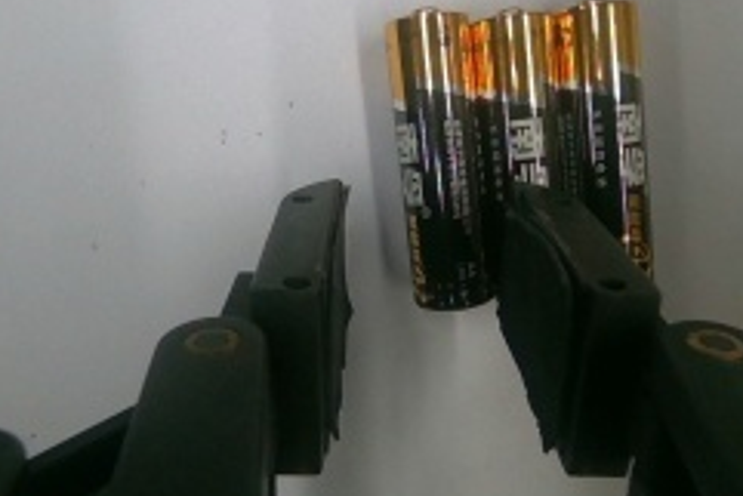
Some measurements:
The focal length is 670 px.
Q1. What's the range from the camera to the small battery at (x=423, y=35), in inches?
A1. 4 in.

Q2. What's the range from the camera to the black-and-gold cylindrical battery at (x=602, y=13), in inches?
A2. 4 in.

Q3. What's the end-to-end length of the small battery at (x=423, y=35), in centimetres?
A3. 5 cm.

